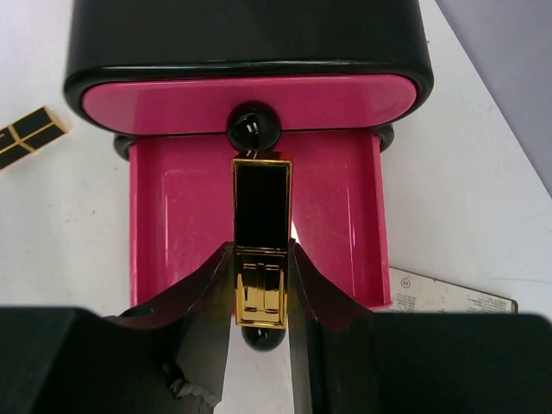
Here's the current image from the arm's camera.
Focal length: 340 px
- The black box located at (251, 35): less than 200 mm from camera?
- Yes
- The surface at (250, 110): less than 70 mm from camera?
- No
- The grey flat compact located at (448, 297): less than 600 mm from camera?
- Yes
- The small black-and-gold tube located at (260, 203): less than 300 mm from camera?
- Yes
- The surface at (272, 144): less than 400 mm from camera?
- Yes
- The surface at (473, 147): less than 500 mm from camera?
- Yes
